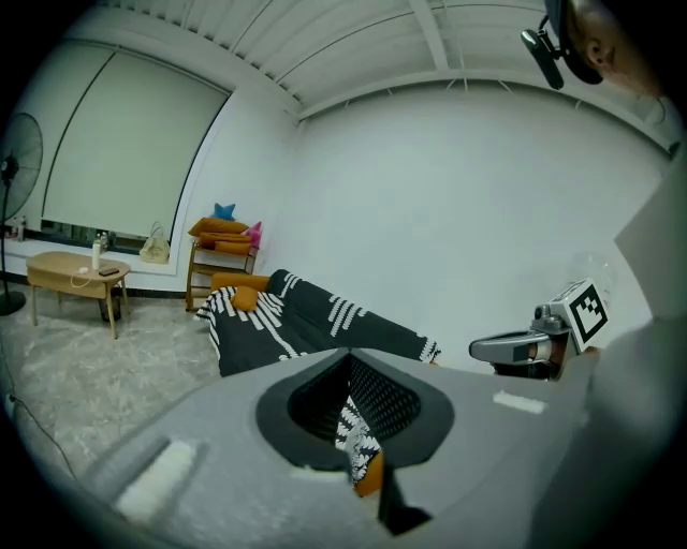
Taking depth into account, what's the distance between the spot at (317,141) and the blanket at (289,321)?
1.98 metres
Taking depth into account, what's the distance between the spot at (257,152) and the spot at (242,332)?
1.97 metres
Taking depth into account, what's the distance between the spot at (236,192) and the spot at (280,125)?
1.10 metres
